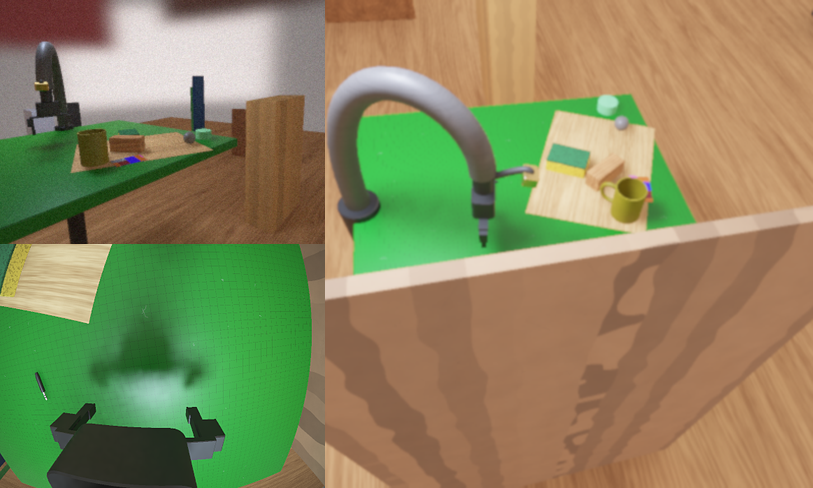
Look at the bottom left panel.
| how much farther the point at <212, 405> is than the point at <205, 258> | 5.1 centimetres |
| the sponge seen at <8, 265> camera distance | 12.8 centimetres |
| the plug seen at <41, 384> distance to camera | 20.1 centimetres |
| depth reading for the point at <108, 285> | 17.7 centimetres |
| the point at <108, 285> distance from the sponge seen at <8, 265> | 16.2 centimetres |
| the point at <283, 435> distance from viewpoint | 24.8 centimetres |
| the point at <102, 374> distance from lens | 20.6 centimetres |
